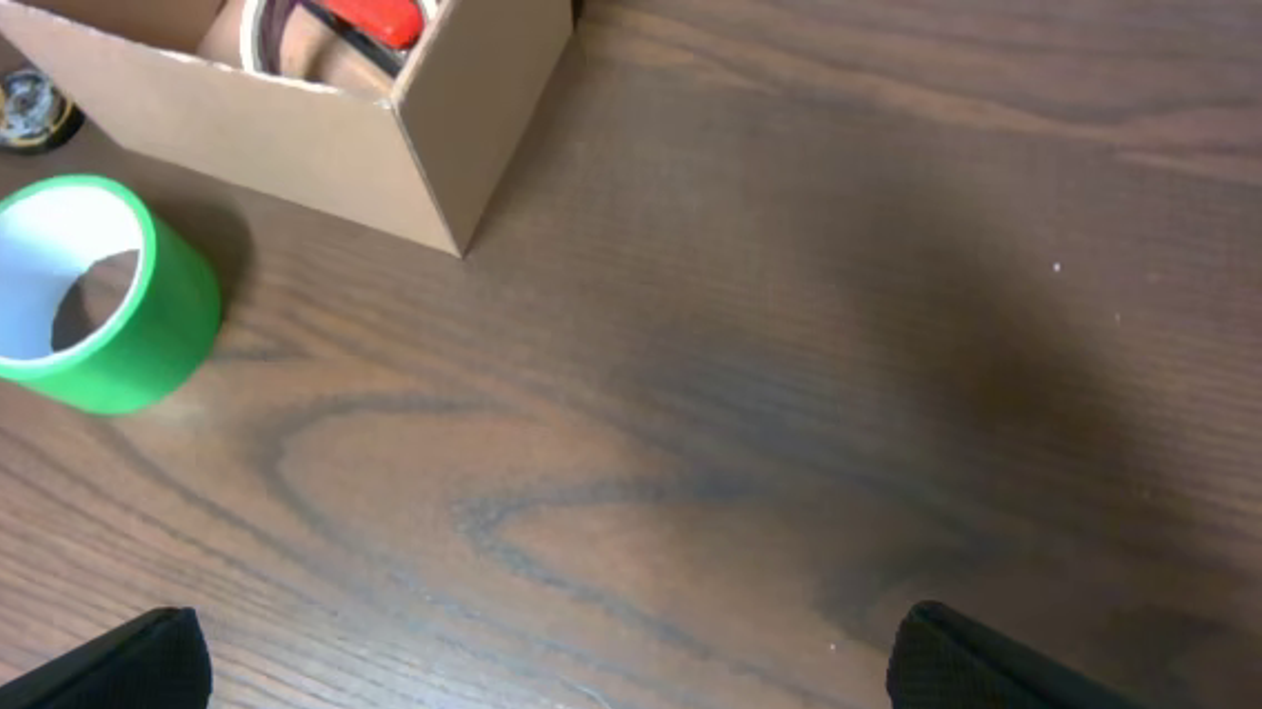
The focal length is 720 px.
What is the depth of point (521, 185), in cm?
32.6
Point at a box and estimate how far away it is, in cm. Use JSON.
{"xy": [389, 158], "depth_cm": 25.6}
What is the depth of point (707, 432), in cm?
28.3
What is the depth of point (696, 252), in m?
0.307
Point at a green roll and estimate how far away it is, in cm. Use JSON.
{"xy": [74, 221], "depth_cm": 30.8}
